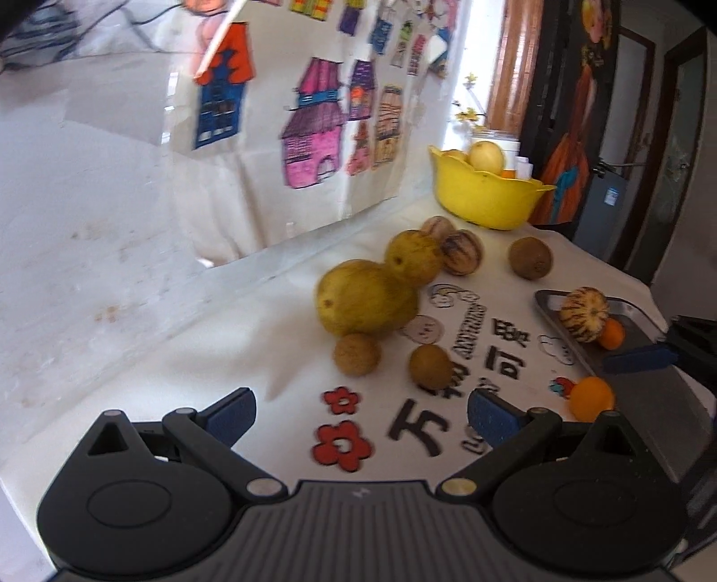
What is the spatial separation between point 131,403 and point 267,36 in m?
0.229

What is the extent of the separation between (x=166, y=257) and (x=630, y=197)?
2.596 metres

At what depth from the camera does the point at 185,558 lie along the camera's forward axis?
3.5 centimetres

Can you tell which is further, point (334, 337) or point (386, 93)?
point (386, 93)

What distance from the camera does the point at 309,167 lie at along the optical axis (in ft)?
0.821

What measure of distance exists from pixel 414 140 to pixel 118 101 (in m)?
0.430

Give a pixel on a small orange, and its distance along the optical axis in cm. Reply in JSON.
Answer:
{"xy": [611, 334], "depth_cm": 25.5}

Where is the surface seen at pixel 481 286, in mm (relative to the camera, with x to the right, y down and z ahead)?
(123, -25, 328)

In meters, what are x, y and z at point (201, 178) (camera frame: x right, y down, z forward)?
(-0.093, -0.077, 0.166)

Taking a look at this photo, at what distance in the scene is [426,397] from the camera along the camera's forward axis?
193 millimetres

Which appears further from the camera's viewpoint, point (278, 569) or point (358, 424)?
point (358, 424)

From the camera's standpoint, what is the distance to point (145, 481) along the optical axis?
0.051 meters

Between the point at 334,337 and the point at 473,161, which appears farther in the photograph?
the point at 473,161

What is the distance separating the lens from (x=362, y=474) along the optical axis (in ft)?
0.475

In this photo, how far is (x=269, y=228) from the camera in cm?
22.4

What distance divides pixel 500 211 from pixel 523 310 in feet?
0.715

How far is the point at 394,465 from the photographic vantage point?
0.496 ft

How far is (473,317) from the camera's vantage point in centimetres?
27.9
